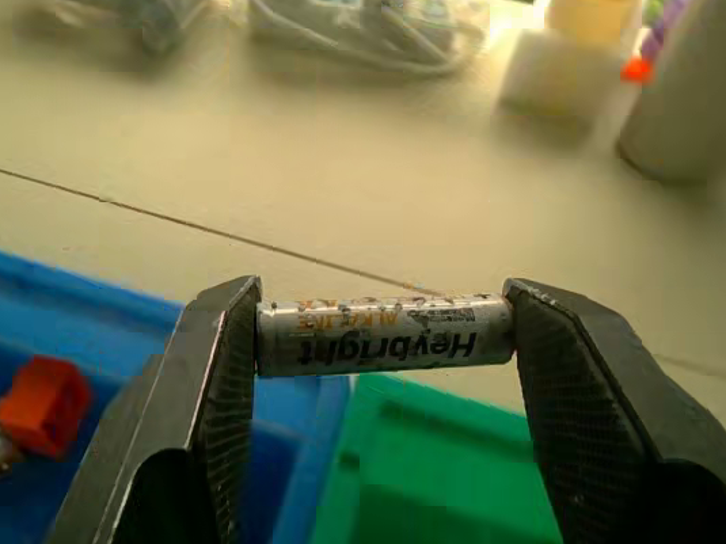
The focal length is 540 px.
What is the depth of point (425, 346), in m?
0.097
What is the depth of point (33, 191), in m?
0.320
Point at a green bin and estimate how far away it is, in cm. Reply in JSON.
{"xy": [426, 512], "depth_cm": 18.6}
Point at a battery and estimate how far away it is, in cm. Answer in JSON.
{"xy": [384, 334], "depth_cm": 9.6}
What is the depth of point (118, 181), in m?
0.327
